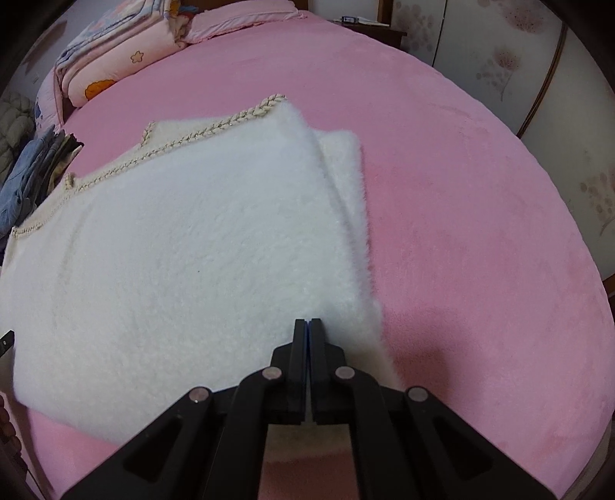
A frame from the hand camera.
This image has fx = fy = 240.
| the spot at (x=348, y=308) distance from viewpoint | 12 centimeters |
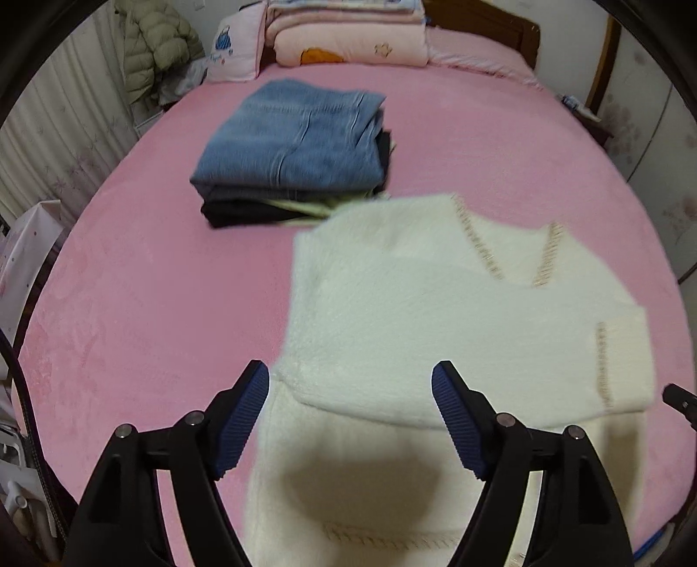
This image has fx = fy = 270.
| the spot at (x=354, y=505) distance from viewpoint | 19 centimeters |
